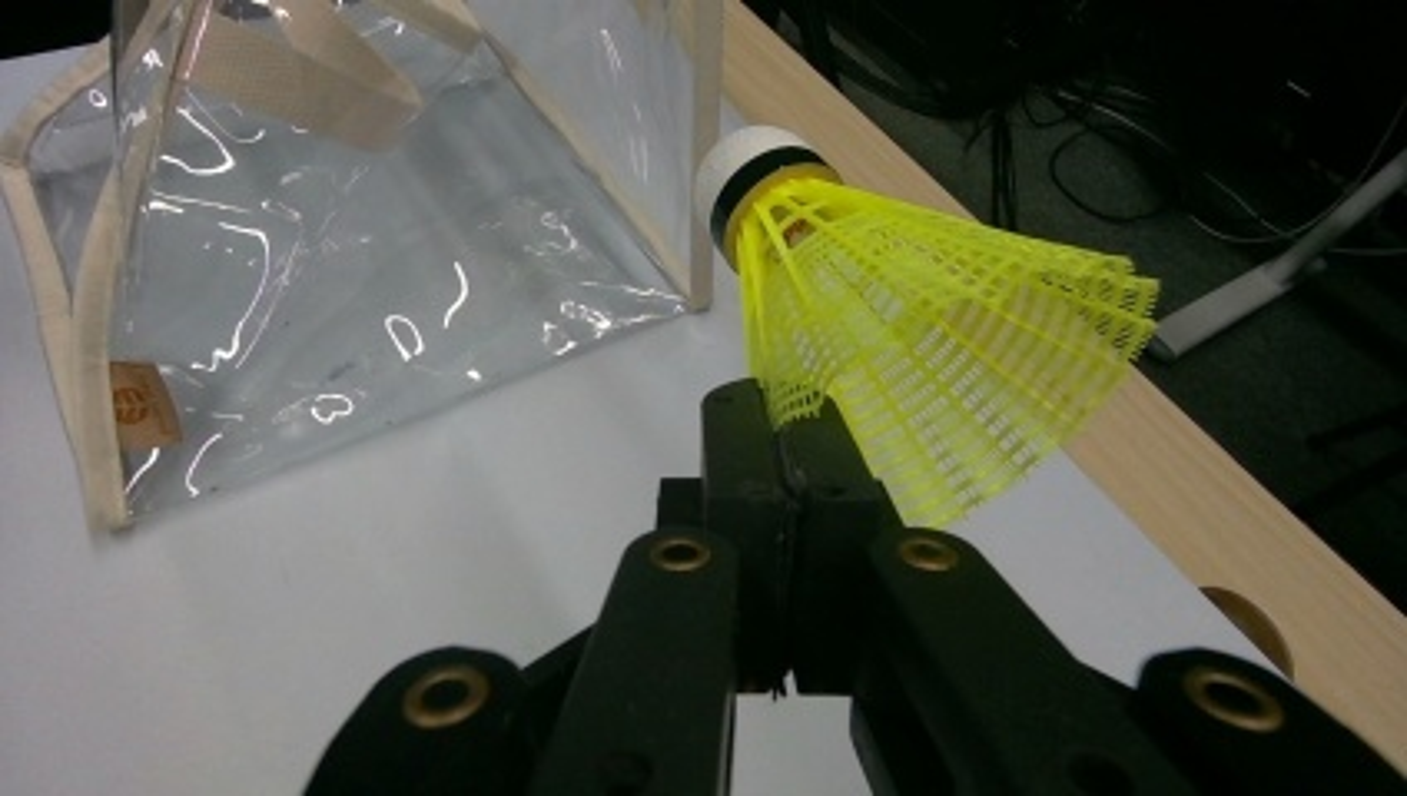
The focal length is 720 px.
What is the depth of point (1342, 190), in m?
1.44
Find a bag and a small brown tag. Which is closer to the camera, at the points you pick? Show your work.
Bag: pixel (350, 194), depth ≈ 35.0 cm
Small brown tag: pixel (144, 409), depth ≈ 25.2 cm
Depths: 25.2 < 35.0
Closer: small brown tag
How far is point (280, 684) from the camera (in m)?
0.23
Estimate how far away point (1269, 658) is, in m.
0.29
